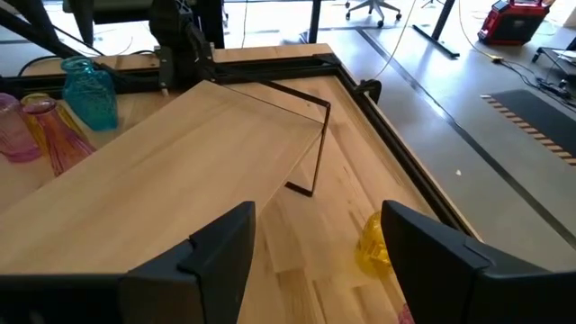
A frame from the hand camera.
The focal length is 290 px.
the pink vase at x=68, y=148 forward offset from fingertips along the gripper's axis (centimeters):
29.0
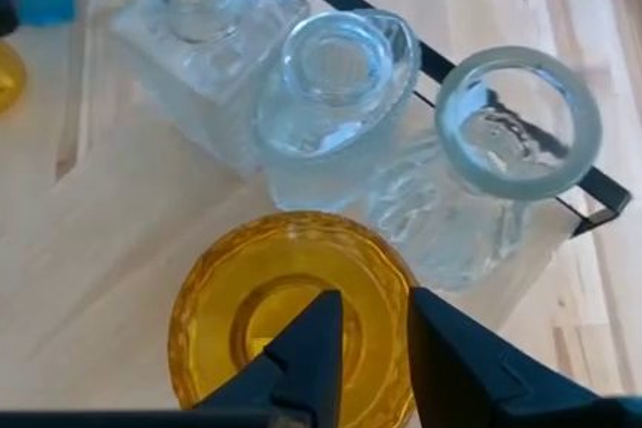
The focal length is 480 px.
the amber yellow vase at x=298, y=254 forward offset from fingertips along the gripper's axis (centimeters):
2.2
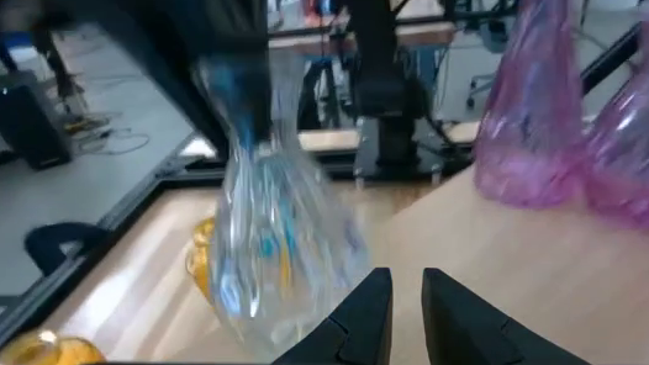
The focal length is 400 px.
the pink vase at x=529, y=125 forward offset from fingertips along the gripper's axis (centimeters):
13.9
